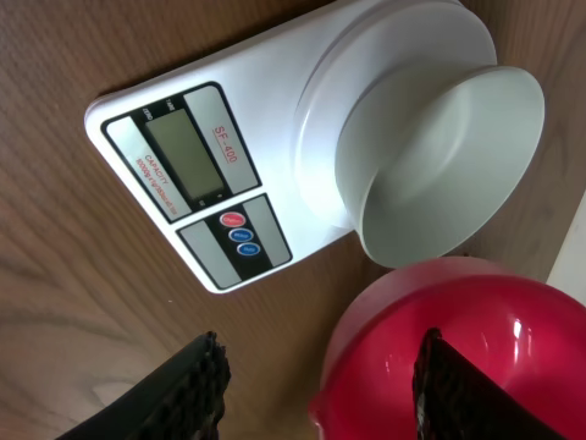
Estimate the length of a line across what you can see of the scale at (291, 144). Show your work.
True span ≈ 19.8 cm
Edges: (156, 223), (525, 72)
Apparent span = √((525 − 156)² + (223 − 72)²) = 399 px
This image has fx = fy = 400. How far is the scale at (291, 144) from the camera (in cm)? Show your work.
Depth = focal length × true span ÷ apparent span = 400 × 19.8 ÷ 399 = 19.8 cm
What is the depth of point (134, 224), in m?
0.225
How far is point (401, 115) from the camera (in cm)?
16.9
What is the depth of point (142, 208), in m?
0.221
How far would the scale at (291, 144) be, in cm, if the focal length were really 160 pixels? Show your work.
Depth = focal length × true span ÷ apparent span = 160 × 19.8 ÷ 399 = 7.9 cm
